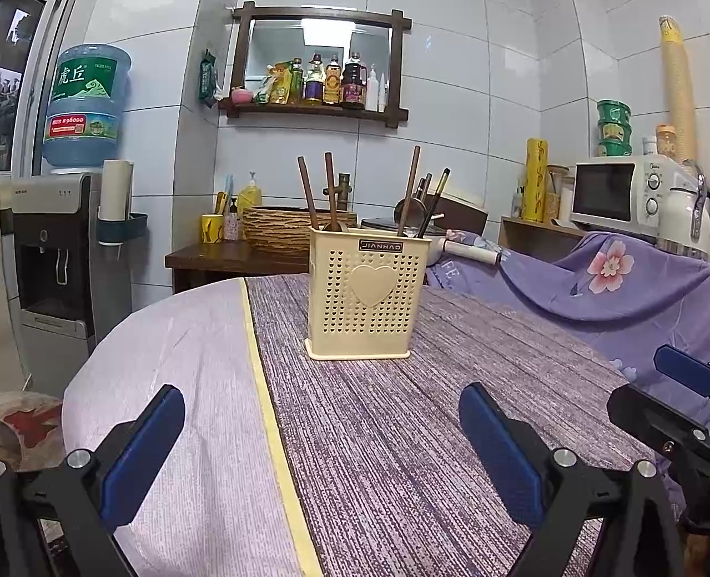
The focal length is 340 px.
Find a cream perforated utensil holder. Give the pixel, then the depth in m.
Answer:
(368, 295), 0.400 m

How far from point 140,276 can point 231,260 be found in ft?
1.189

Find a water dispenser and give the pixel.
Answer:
(65, 261)

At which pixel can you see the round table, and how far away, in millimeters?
(376, 456), 252 millimeters

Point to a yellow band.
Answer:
(276, 439)

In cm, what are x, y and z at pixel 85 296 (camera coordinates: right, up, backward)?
(-73.6, -2.3, -72.7)

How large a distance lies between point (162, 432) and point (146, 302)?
3.694 feet

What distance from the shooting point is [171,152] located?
35.25 inches

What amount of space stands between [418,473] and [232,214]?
3.872 ft

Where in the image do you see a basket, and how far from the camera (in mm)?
[287, 228], 970 mm

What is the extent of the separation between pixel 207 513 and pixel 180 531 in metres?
0.023

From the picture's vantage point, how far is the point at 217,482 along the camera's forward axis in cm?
19.7

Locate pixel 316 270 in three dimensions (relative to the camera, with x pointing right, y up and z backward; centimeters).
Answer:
(-4.3, 2.0, -38.0)

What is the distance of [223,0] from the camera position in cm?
94.1

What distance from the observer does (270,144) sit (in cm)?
129.2

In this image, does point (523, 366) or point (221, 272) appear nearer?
point (523, 366)

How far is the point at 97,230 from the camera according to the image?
723 mm

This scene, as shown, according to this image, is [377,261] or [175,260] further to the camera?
[175,260]

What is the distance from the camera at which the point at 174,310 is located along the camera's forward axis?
0.494 meters

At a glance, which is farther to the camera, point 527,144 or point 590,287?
point 527,144

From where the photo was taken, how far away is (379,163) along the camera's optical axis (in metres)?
1.358

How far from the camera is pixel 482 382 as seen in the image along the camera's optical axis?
1.261 feet
